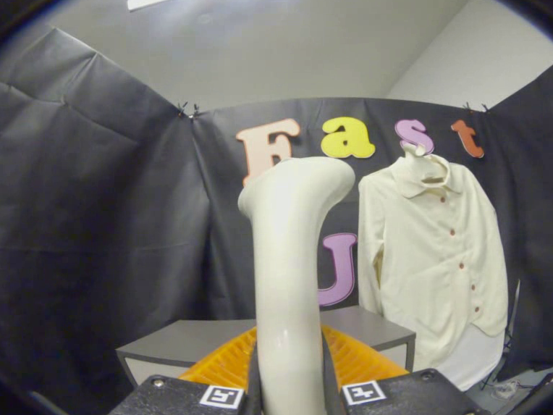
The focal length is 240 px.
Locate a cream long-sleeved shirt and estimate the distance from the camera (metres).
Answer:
(433, 260), 0.448 metres

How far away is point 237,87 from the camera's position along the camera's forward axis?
2.102 m

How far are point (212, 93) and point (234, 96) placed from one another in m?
0.234

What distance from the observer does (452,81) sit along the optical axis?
52.58 inches

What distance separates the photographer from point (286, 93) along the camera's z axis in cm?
229.4

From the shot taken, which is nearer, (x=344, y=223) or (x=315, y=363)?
(x=315, y=363)

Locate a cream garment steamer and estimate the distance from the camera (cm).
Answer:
(288, 282), 11.4 cm

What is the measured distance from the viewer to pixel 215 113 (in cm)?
105.5

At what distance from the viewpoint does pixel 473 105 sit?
3.819 feet

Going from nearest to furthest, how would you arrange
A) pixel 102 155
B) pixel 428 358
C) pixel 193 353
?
pixel 193 353, pixel 428 358, pixel 102 155

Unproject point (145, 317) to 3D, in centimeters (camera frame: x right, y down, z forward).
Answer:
(-36.3, 32.8, 50.2)

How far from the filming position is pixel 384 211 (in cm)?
50.9

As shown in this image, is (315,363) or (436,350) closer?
(315,363)

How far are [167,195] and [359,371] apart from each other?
79.0cm

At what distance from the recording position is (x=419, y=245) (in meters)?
0.465

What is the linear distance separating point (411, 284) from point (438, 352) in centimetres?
21.8

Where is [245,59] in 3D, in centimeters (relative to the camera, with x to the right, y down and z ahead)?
(-31.0, -157.8, 176.6)

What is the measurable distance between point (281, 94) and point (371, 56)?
1.099 meters

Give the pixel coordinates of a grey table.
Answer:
[187,343]

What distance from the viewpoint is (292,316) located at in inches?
4.08
